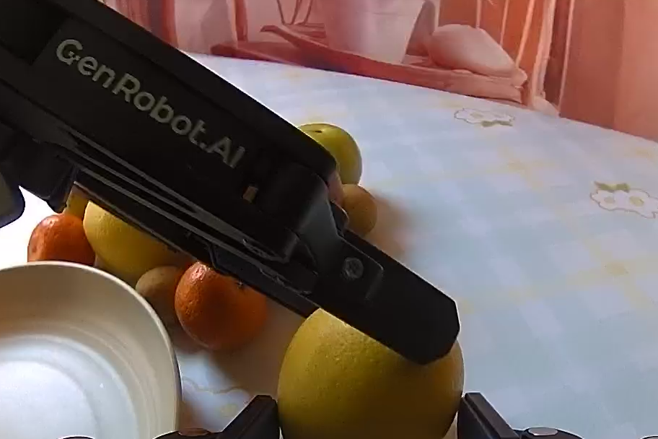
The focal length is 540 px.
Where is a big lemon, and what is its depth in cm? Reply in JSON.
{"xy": [363, 414], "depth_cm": 12.2}
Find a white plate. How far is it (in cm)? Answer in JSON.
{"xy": [46, 351], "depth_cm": 21.0}
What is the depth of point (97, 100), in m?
0.07
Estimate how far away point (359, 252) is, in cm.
11.5
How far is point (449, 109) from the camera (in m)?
0.40
